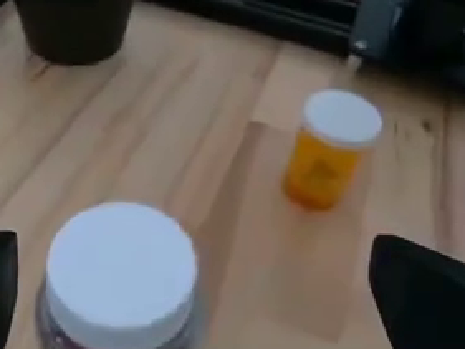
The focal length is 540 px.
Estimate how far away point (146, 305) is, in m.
0.166
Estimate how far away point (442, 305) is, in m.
0.086
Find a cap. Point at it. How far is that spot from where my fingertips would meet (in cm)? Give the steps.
Where the fingertips would meet: at (205, 263), depth ≈ 11.0 cm
Cap: at (121, 267), depth ≈ 17.4 cm
Ahead = object depth - fingertip depth = 17.4 - 11.0 = 6.4 cm
Right of the fingertips ≈ -2.1 cm
Down from the fingertips ≈ 1.3 cm
Straight-line distance = √(ahead² + right² + down²) = √(6.4² + (-2.1)² + 1.3²) = 6.9 cm
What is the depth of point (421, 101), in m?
0.433
